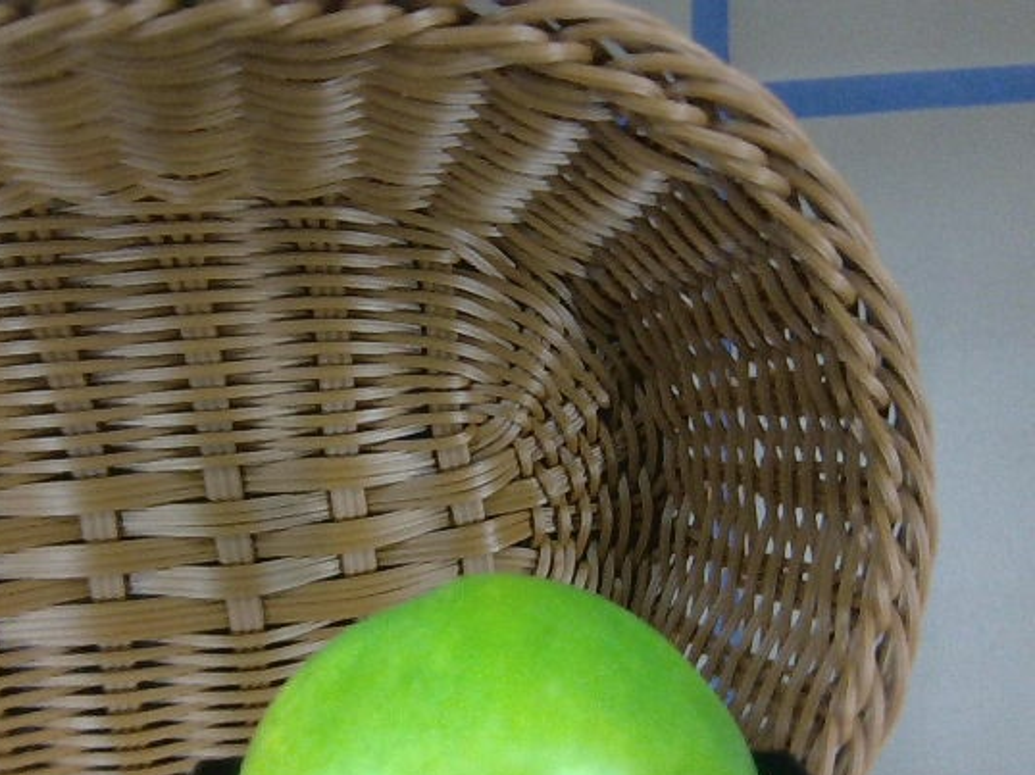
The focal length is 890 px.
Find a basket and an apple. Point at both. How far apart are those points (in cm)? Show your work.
Basket: at (237, 322), depth: about 22.1 cm
Apple: at (499, 750), depth: about 10.8 cm
Difference across the image: about 8.9 cm
Depth difference = 22.1 - 10.8 = 11.3 cm
Distance = sqrt(difference across the image^2 + depth difference^2) = sqrt(8.9^2 + 11.3^2) = 14.4 cm
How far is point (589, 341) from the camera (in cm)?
24.3
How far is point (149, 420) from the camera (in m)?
0.222
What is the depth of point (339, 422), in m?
0.230
